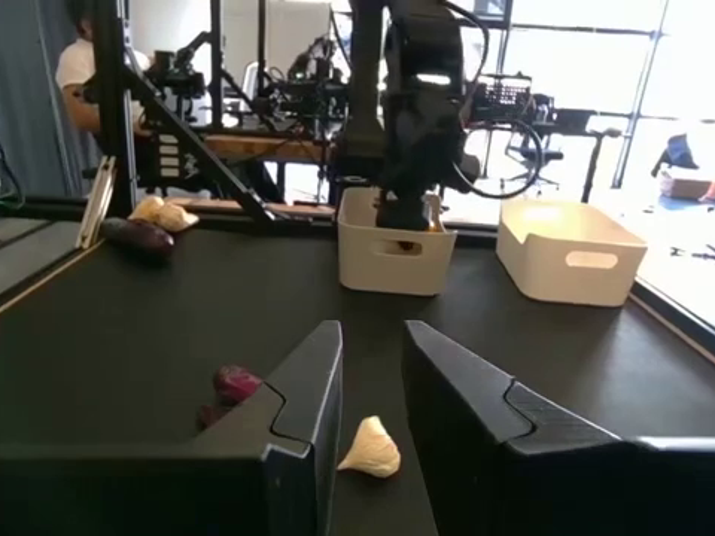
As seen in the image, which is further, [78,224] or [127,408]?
[78,224]

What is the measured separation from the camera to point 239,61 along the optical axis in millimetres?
2533

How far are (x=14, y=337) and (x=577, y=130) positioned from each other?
11.666 feet

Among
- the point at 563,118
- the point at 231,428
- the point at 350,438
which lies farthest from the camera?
the point at 563,118

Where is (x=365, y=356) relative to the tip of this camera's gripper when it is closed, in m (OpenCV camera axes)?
(0.001, 0.062, 0.333)

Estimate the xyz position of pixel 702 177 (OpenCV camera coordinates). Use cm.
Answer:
(244.6, -64.0, 352.4)

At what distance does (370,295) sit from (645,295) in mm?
340

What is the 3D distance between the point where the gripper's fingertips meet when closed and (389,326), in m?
0.392

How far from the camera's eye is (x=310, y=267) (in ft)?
2.116

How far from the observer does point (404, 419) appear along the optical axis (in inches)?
14.35

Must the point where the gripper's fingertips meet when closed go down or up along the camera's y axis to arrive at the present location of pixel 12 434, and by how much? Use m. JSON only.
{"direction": "down", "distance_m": 0.095}

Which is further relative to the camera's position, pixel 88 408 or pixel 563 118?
pixel 563 118

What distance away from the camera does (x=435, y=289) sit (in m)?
0.568

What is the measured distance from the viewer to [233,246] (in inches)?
27.69

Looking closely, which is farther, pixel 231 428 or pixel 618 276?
pixel 618 276

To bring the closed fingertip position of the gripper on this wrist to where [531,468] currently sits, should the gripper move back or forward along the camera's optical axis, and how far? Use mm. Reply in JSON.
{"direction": "back", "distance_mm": 56}

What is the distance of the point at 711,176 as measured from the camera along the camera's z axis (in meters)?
3.525

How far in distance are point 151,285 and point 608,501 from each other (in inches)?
22.74

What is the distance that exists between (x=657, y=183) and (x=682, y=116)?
471mm

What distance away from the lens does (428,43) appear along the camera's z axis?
1.675 ft

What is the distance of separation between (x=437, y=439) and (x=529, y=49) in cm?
378.4

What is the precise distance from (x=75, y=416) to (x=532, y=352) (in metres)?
0.395

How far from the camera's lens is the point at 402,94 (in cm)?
53.2

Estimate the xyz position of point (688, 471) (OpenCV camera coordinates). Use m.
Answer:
(0.024, 0.015, 0.036)

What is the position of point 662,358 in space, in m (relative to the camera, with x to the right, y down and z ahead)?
(0.294, 0.087, 0.478)

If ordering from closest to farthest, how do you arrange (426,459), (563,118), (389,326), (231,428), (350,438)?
(231,428)
(426,459)
(350,438)
(389,326)
(563,118)

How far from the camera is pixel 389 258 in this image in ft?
1.817
